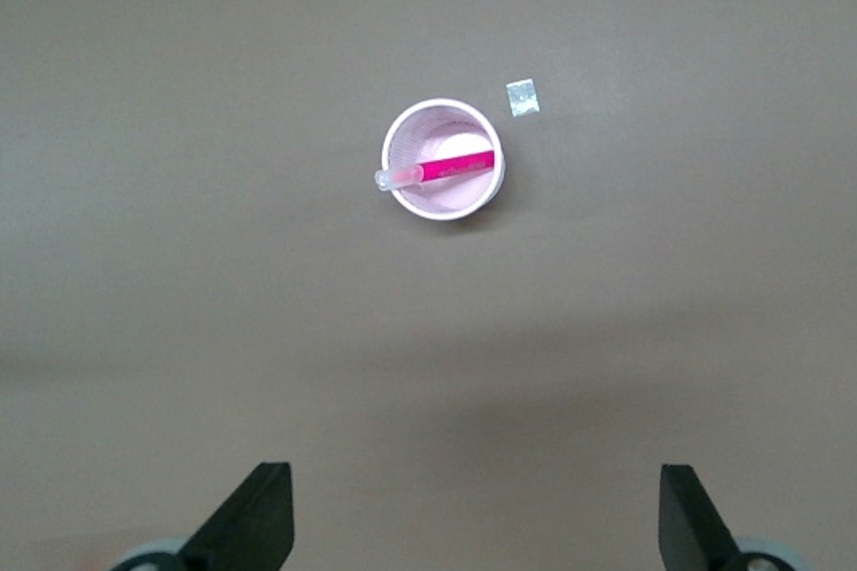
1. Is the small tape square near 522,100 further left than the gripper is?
No
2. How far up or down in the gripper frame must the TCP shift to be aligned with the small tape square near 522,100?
Up 15.4 centimetres
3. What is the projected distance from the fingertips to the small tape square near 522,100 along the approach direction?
40.4 centimetres
